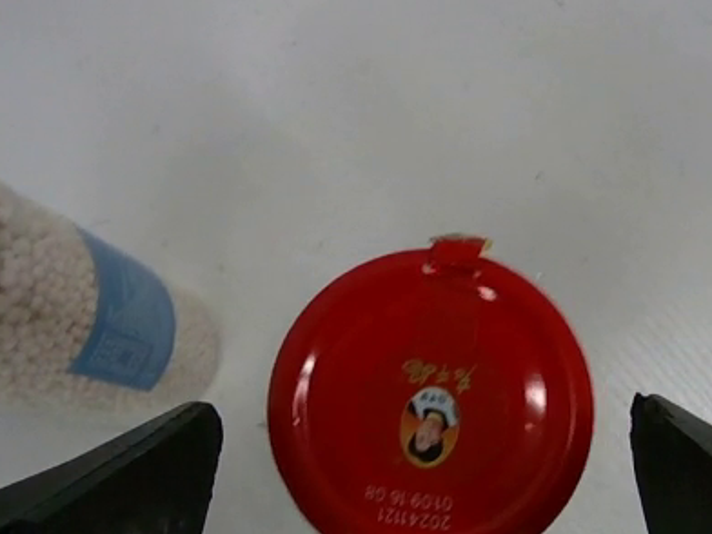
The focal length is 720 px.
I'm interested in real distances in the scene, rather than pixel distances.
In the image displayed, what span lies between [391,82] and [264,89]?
54 millimetres

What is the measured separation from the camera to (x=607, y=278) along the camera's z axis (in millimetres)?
273

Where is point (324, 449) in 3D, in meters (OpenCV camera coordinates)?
(-0.006, 0.036, 0.140)

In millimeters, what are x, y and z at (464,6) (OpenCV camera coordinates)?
(47, -112, 314)

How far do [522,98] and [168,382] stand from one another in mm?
179

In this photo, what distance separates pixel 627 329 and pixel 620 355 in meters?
0.01

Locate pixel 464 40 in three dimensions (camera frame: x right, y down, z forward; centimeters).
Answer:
(4.7, -9.6, 31.0)

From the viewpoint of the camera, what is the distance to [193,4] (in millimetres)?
336

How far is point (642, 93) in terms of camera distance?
0.954 feet

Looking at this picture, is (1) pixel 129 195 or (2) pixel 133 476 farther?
(1) pixel 129 195

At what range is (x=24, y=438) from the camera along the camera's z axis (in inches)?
11.64

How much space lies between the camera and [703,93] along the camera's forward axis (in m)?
0.29

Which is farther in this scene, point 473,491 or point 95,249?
point 95,249

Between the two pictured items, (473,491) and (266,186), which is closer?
(473,491)

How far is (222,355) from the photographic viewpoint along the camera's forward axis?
11.47 inches

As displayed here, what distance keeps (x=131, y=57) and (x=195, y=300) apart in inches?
4.74

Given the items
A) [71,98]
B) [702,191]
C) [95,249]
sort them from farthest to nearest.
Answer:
[71,98]
[702,191]
[95,249]

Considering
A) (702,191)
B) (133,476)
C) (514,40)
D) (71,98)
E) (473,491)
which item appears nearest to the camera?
(133,476)

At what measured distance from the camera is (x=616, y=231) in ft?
0.91

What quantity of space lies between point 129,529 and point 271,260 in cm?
19.2

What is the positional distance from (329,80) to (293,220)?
0.209 feet

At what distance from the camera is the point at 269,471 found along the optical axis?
0.904ft

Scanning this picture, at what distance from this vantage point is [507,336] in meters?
0.14
